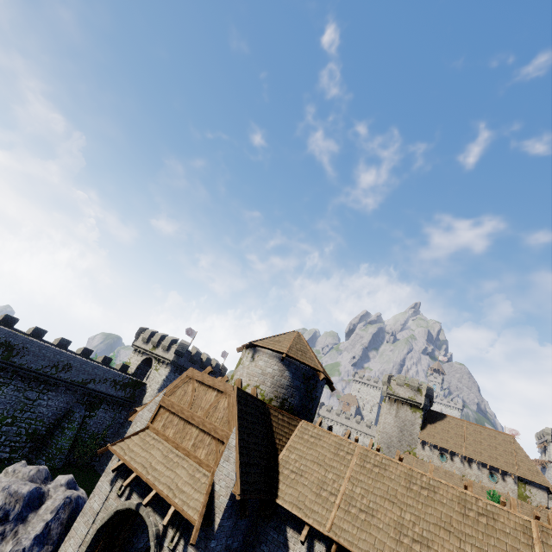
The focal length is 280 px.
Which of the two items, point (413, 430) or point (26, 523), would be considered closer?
point (26, 523)

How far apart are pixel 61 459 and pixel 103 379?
27.1 feet

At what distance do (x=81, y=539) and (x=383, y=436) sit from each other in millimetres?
46619

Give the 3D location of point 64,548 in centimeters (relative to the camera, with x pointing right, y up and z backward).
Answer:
(-846, -1088, -1103)

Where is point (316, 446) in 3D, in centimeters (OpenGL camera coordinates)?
(193, -803, -1301)

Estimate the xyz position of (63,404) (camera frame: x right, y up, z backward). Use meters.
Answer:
(-23.41, -14.20, -30.39)

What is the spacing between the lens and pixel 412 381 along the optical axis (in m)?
48.1

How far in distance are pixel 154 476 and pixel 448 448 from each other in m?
47.4

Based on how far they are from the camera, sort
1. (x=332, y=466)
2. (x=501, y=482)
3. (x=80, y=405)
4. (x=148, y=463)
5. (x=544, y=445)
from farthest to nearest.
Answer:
(x=544, y=445) → (x=501, y=482) → (x=80, y=405) → (x=332, y=466) → (x=148, y=463)

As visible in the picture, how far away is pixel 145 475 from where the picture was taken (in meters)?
10.6

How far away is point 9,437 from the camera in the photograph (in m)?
26.8

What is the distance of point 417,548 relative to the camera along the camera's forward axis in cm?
922

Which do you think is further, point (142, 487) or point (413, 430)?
point (413, 430)

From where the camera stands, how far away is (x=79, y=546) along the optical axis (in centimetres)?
1081

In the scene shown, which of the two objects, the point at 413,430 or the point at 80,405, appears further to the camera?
the point at 413,430

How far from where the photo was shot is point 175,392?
13273 mm

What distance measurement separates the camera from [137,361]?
1630 inches

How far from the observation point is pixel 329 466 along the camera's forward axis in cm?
1207

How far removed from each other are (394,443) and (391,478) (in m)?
41.4

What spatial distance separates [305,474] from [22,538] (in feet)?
37.0

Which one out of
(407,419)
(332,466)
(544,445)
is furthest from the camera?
(544,445)

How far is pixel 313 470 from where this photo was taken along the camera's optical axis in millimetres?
12008

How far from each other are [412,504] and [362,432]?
7917 cm
